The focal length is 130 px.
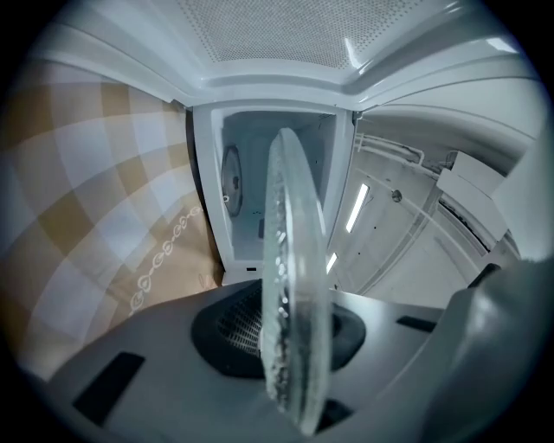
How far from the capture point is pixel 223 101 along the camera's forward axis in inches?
4.96

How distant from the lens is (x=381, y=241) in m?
2.644

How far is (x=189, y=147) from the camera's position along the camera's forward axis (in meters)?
0.156

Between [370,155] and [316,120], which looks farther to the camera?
[370,155]

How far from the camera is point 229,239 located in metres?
0.247

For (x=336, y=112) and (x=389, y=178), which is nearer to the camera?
(x=336, y=112)

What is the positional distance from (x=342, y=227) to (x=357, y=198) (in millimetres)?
1886

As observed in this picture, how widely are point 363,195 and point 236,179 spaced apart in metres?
2.848

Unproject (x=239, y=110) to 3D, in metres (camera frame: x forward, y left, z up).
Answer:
(0.153, 0.053, 0.158)

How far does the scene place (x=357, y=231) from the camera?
11.542ft

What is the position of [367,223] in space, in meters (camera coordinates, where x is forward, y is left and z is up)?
(3.127, -2.461, -0.113)

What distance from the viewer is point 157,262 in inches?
4.39

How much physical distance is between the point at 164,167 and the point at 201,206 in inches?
3.82

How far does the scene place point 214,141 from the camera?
0.162 meters

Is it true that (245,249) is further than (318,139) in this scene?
Yes

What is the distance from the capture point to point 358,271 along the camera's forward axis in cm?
330.6

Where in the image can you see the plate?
(294,285)

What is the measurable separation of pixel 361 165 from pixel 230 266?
426.9 centimetres
